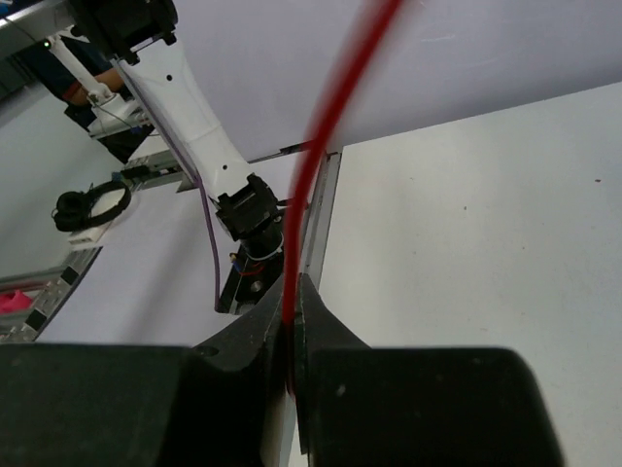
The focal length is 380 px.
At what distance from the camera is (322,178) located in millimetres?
740

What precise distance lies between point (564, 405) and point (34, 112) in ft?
8.982

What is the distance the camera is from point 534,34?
2.041 ft

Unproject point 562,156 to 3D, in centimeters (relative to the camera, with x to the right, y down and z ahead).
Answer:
(36.7, -12.2, 55.1)

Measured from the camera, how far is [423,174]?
2.081 feet

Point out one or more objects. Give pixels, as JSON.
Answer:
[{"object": "purple cable", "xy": [215, 253]}]

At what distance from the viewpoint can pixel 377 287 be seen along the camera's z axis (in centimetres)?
50.1

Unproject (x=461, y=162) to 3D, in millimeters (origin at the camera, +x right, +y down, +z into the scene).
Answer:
(246, -125, 622)

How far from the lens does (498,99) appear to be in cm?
70.6

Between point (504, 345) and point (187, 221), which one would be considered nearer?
point (504, 345)

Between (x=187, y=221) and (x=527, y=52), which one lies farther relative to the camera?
(x=187, y=221)

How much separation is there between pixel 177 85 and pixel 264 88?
366 millimetres

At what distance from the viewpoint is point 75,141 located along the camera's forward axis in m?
2.379

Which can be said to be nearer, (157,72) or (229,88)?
(157,72)

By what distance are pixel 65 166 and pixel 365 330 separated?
2.483 m

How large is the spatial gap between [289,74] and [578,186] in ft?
1.716

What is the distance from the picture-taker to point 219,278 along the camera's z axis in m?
0.634

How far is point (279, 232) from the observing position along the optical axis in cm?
59.5
